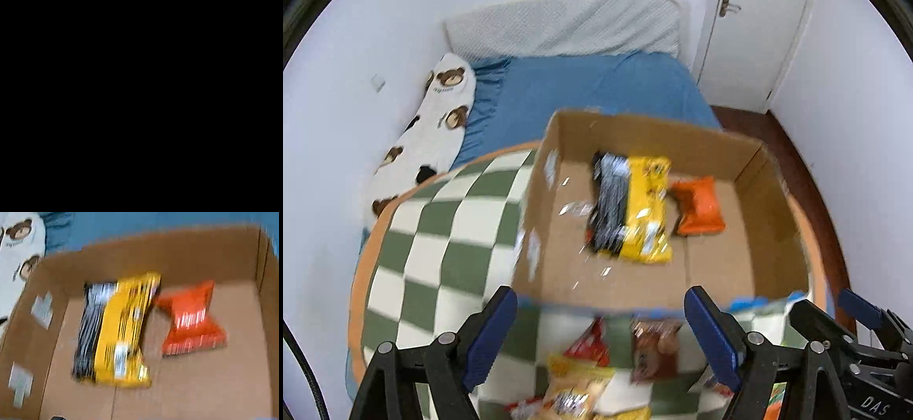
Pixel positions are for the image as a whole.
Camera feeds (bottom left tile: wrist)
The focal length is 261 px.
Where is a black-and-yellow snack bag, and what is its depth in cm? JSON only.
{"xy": [116, 334], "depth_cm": 32.6}
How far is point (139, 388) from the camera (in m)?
0.327
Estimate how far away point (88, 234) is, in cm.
114.2
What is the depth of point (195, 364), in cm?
32.9
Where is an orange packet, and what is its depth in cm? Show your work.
Pixel: (192, 322)
Edges: (181, 289), (196, 351)
Span in the image = sqrt((196 - 181)^2 + (351 - 289)^2) = 64 px
Real span: about 8.5 cm
Distance = focal length * real span / span in the image = 261 * 8.5 / 64 = 34.7 cm
